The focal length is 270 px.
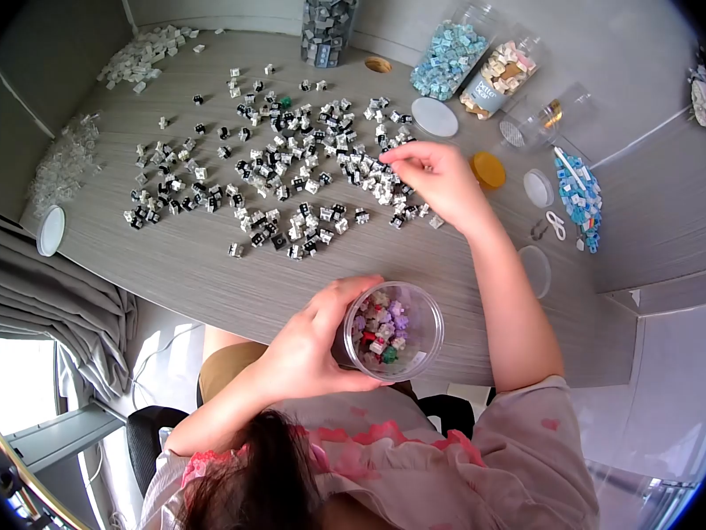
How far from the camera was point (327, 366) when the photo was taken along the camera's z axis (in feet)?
0.75

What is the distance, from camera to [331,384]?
22.6cm

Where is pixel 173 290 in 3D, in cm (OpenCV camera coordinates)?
(-21.0, 3.1, 26.7)

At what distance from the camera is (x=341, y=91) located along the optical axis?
1.167 feet

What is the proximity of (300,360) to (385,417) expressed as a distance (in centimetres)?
18.1

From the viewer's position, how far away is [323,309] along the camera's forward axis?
8.84 inches

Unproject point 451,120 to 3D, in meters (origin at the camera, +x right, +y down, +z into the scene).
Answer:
(0.158, -0.232, 0.372)

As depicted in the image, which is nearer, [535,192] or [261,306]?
[261,306]

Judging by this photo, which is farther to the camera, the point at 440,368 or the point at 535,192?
the point at 535,192

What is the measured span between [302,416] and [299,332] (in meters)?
0.15

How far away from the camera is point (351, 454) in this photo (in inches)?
8.73

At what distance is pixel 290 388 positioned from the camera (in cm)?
22.7

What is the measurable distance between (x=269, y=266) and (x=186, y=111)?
283 mm

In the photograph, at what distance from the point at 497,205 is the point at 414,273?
192 mm

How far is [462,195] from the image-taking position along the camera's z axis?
25.2 cm

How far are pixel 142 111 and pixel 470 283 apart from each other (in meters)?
0.57

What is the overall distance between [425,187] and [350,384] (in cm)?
20.6

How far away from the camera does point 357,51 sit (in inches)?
14.44

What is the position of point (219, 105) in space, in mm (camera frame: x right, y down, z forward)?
(-198, -236, 317)

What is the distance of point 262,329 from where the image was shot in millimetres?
278
